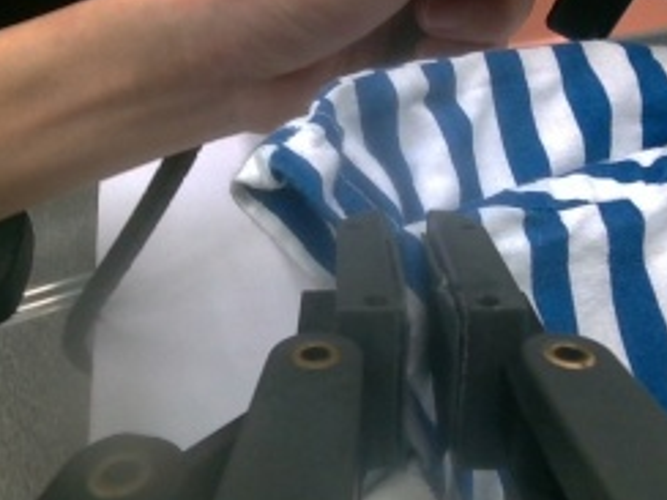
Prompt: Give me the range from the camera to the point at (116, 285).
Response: 11.7 inches

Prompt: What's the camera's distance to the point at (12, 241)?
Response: 11.6 inches

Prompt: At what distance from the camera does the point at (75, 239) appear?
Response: 55.2 inches

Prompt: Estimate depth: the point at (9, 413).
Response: 42.2 inches

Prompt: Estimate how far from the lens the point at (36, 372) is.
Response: 44.6 inches

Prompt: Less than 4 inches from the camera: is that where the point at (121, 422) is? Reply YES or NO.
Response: NO

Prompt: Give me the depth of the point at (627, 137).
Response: 6.1 inches

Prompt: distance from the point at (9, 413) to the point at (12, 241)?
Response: 36.4 inches

